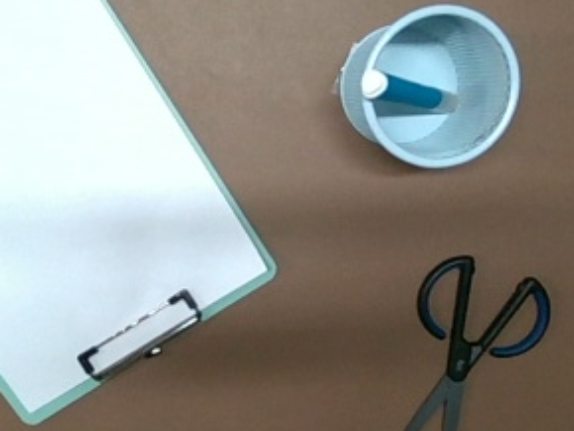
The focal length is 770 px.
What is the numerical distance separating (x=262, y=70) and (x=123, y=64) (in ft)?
0.308

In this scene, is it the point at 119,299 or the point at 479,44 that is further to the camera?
the point at 119,299

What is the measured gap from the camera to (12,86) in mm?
517

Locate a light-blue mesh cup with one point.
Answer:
[491,87]

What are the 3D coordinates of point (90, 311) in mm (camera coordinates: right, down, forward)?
(-142, 69, 542)

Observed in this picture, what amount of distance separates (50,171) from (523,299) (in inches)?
13.76

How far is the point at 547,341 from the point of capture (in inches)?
22.55

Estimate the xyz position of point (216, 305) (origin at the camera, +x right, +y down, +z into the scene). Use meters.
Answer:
(-0.051, 0.065, 0.549)

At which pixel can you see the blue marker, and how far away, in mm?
(416,95), 471 mm

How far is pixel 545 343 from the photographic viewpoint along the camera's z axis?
1.879ft

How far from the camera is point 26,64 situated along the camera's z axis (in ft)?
1.691

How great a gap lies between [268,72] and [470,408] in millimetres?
289

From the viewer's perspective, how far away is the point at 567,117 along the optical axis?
551 millimetres

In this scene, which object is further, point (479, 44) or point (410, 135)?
point (410, 135)

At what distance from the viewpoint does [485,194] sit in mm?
554

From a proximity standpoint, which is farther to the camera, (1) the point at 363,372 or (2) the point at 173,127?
(1) the point at 363,372

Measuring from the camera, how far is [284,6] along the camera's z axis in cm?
52.5

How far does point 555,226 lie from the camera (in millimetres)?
561

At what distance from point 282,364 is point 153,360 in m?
0.095
